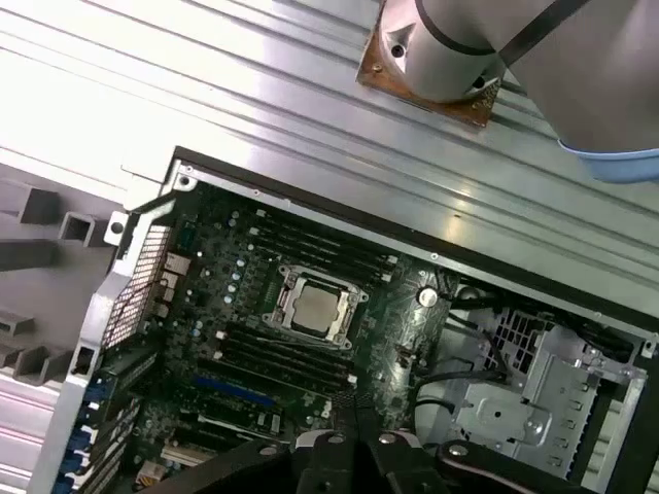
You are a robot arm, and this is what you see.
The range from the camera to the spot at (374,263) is 30.3 cm.
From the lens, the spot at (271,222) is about 29.8 cm away.
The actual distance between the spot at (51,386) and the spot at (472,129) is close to 36.7 cm.
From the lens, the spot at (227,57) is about 29.5 cm away.
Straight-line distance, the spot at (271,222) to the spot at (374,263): 8.1 cm.
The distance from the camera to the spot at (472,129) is 30.9 cm.
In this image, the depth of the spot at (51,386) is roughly 29.8 cm.
